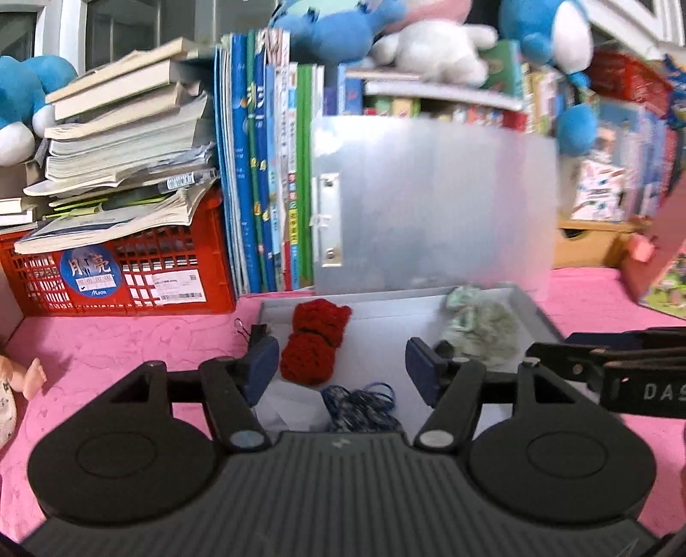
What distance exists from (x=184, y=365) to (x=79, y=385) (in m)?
0.131

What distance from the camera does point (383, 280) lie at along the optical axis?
0.363 metres

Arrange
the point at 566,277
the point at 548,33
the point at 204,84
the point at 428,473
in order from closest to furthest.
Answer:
1. the point at 428,473
2. the point at 204,84
3. the point at 548,33
4. the point at 566,277

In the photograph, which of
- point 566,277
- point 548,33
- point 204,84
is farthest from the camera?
point 566,277

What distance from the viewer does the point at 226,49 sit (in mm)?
237

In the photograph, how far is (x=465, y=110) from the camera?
1.113 feet

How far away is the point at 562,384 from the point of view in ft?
0.244

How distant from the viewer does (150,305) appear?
345mm

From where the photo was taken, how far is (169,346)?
0.996 feet

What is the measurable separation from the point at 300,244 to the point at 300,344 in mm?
131

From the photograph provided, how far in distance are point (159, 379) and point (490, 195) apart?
1.233ft

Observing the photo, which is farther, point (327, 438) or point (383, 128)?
point (383, 128)

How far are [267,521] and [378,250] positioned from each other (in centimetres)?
32.6

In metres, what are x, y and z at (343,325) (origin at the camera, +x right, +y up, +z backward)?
(0.000, -0.051, -0.293)

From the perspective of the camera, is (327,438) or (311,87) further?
(311,87)

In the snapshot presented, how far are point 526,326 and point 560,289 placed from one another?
0.457 feet

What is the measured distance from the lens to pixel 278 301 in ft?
1.067

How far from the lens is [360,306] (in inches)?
13.24

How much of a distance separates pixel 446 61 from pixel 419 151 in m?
0.136

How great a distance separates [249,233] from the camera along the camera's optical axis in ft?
1.136

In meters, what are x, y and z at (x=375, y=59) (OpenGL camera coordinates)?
(0.046, 0.293, -0.377)

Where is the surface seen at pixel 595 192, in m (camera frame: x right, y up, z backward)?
(0.404, 0.124, -0.383)

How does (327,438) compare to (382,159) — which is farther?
(382,159)
